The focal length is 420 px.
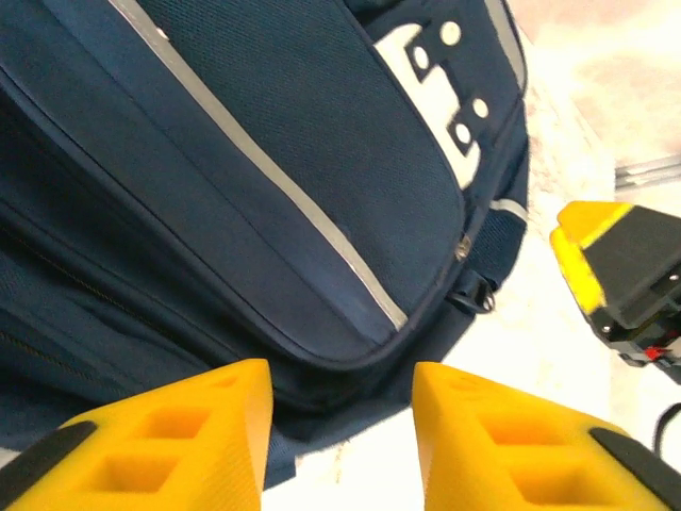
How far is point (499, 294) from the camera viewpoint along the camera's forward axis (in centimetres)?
44.8

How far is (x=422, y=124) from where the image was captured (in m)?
0.248

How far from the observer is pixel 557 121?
0.592m

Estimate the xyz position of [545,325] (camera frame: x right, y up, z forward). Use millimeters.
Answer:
(255, -88, 512)

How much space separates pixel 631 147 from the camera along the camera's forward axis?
0.699m

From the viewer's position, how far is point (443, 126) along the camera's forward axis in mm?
280

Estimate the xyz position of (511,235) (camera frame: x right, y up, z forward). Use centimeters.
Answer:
(14.1, 1.5, 34.0)

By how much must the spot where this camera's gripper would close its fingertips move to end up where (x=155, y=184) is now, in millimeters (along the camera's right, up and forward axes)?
(-71, 56, 63)

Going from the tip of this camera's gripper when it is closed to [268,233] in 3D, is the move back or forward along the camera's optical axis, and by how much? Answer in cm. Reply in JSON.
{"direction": "forward", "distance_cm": 9.0}

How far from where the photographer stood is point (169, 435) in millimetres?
73

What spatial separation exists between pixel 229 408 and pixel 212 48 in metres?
0.155

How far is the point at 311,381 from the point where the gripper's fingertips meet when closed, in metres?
0.126

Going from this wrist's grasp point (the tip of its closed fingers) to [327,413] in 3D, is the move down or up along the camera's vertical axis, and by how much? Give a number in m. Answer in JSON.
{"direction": "down", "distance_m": 0.056}

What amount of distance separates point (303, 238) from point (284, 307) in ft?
0.106

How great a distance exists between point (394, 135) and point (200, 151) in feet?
0.378

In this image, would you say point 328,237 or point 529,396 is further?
point 328,237

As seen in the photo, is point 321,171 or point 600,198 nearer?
point 321,171

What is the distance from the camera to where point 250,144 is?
181 millimetres

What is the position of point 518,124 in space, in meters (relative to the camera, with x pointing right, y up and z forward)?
(0.163, 0.117, 0.375)

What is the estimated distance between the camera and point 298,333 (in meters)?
0.193

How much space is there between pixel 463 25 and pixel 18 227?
12.02 inches

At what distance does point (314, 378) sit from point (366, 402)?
40 millimetres

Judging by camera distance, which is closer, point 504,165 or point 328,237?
point 328,237

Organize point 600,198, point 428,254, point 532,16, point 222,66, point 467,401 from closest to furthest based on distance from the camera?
point 467,401, point 222,66, point 428,254, point 532,16, point 600,198

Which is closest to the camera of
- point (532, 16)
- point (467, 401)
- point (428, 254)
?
point (467, 401)

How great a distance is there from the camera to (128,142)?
153 mm

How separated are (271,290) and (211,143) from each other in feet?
0.221
